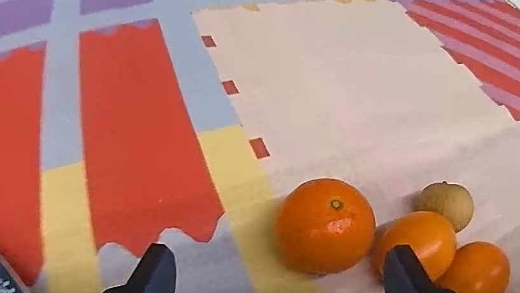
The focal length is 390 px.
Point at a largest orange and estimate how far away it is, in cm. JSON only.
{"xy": [327, 226], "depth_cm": 14.4}
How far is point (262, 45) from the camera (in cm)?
26.4
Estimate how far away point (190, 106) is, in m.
0.218
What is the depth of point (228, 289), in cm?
15.3
